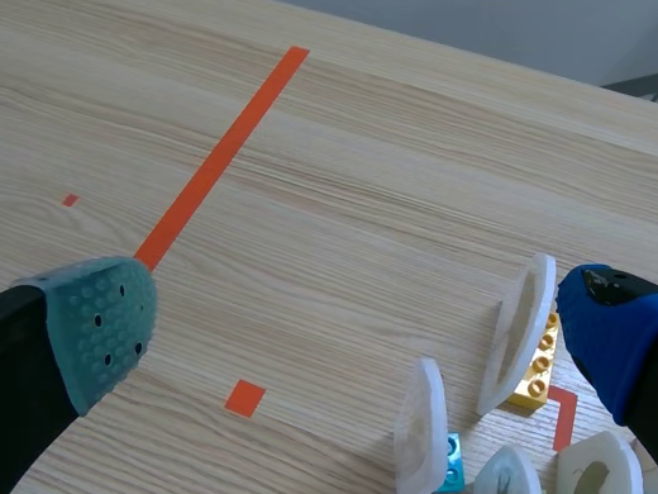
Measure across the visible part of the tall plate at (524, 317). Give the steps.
Physical span: about 10.1 cm
Opposite edges: (487, 413), (544, 254)
Span in the image = sqrt((544 - 487)^2 + (413 - 254)^2) = 169 px
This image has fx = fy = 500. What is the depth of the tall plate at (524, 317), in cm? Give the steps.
Distance from the camera = focal length * physical span / span in the image = 500 * 10.1 / 169 = 29.9 cm
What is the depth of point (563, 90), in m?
0.48
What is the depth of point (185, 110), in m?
0.44
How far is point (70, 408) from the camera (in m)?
0.09
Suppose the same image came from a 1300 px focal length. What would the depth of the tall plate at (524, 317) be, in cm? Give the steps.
Distance from the camera = focal length * physical span / span in the image = 1300 * 10.1 / 169 = 77.7 cm
